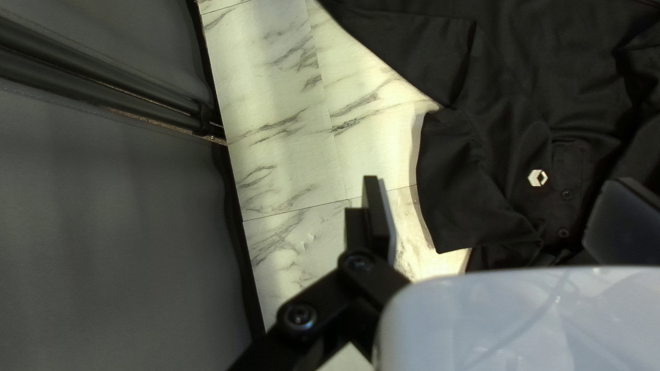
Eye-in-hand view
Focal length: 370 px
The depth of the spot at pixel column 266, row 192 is 53.0 cm.
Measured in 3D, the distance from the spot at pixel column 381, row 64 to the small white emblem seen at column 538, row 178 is 25.0 cm.
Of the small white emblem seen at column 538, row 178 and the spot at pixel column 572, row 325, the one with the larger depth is the small white emblem seen at column 538, row 178.
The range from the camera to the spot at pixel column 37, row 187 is 27.5 cm.
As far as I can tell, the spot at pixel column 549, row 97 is 46.6 cm from the camera.
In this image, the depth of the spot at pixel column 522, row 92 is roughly 46.0 cm.
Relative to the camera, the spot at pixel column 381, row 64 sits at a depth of 50.6 cm.
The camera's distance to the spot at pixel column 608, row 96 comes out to 45.6 cm.
